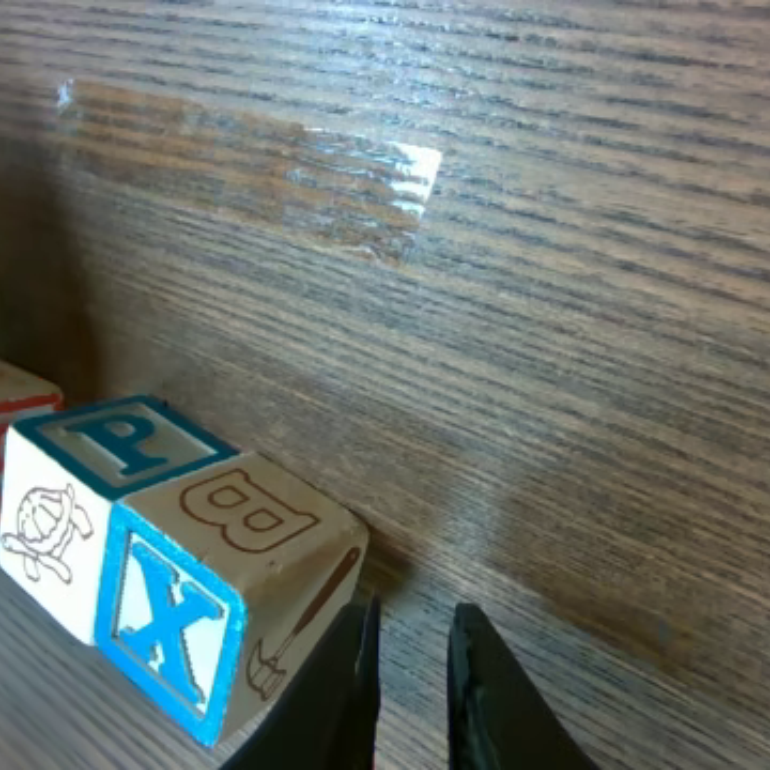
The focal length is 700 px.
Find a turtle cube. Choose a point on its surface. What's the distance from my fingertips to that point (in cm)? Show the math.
Where the fingertips would meet: pixel (411, 637), depth ≈ 9.5 cm
Turtle cube: pixel (93, 452), depth ≈ 11.7 cm
Ahead = object depth - fingertip depth = 11.7 - 9.5 = 2.2 cm
Right of the fingertips ≈ -5.4 cm
Down from the fingertips ≈ -2.3 cm
Total distance = sqrt(ahead^2 + right^2 + down^2) = sqrt(2.2^2 + (-5.4)^2 + (-2.3)^2) = 6.3 cm
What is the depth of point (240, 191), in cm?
12.0
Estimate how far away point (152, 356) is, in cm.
14.0
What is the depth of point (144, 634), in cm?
10.7
